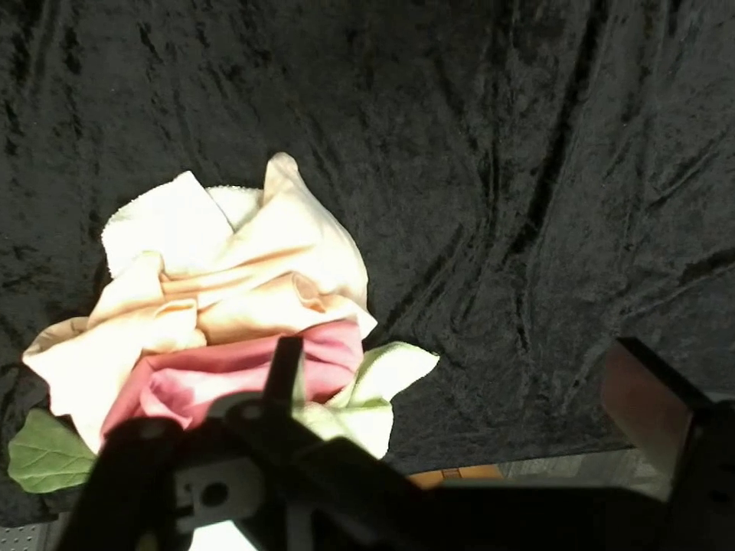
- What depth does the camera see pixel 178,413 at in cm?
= 37.3
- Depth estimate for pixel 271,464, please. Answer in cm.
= 9.7
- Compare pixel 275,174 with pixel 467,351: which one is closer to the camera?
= pixel 275,174
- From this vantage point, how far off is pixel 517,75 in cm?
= 43.3
